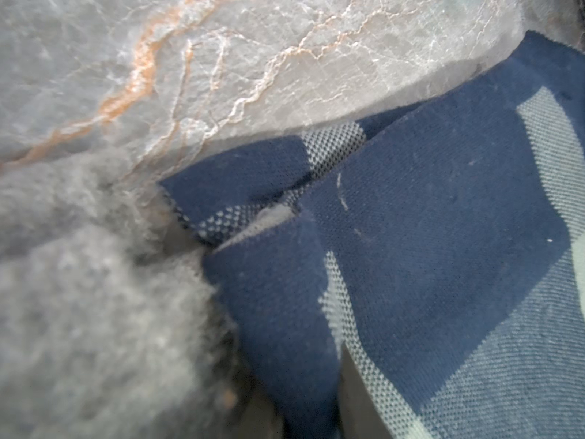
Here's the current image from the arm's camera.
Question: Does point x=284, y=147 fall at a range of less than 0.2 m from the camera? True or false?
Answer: true

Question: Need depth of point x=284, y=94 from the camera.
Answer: 11.1 cm

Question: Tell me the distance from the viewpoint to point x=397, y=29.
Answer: 13.4 cm

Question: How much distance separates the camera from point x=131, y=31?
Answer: 9.3 cm

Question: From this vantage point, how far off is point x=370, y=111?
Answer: 12.4 cm

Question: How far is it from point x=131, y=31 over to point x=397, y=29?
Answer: 13.0 cm

